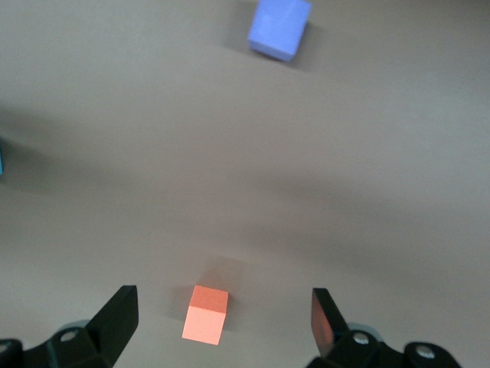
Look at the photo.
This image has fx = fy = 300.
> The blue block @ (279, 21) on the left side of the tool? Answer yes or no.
No
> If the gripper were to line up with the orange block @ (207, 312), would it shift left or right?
left
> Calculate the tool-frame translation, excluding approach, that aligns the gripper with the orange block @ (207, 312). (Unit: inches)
2.0 to the left; 7.0 down
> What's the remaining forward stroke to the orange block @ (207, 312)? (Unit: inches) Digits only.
11.4
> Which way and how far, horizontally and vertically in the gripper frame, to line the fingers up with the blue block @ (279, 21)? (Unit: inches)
2.1 to the right; 9.2 up
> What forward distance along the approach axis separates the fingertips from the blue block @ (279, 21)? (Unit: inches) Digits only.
8.7
